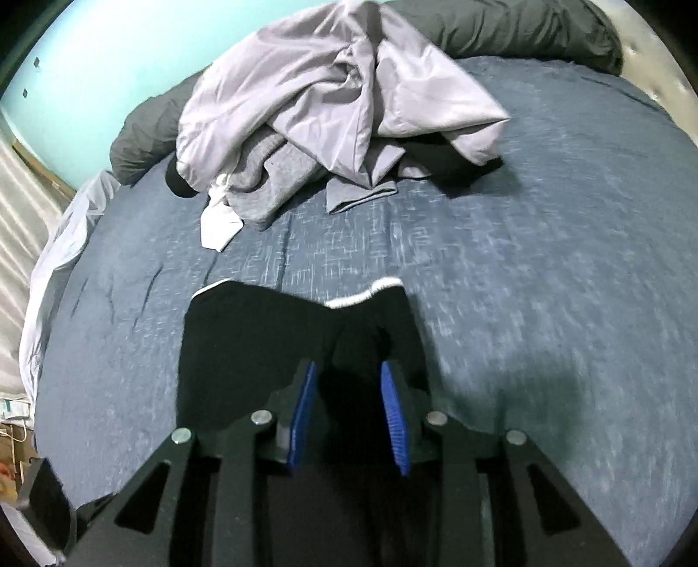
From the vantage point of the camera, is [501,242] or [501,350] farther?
[501,242]

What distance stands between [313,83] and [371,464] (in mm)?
352

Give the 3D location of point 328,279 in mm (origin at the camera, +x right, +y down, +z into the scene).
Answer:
(-16, -16, 235)

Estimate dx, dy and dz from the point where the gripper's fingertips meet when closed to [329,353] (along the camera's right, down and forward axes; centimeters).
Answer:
(-1.2, -0.2, 3.7)

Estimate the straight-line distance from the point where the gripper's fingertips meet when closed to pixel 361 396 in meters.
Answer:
0.029

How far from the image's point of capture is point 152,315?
0.305 m

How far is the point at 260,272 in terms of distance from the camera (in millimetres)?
268

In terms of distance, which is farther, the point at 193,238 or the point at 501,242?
the point at 193,238

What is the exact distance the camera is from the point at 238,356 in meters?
0.185

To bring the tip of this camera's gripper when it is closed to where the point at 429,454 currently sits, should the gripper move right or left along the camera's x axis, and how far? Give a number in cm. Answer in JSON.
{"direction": "right", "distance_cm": 2.2}

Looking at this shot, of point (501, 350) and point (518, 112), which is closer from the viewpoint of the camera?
point (501, 350)

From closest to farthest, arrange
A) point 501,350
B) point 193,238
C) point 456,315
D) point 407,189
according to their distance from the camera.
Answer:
1. point 501,350
2. point 456,315
3. point 407,189
4. point 193,238

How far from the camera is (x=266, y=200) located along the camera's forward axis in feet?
0.951

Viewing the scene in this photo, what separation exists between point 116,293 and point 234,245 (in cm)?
33.5

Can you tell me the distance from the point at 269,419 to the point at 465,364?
0.142 metres

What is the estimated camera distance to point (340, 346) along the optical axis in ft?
0.549

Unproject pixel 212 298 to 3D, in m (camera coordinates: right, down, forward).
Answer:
(-0.122, 0.000, 0.222)

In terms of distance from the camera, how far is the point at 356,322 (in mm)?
175

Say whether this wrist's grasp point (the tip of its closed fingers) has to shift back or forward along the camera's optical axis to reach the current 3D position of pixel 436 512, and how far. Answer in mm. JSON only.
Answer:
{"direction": "back", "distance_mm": 85}

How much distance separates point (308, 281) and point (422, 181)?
0.159 metres

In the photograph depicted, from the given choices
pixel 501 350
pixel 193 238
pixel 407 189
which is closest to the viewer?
pixel 501 350

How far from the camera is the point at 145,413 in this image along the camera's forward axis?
23.8cm

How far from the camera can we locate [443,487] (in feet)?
0.160

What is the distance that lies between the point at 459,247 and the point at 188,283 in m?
0.314

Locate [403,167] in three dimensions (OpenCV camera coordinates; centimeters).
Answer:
(6.0, -13.8, 25.3)

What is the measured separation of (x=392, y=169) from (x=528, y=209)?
0.150 m

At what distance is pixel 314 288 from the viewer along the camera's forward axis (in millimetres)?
236
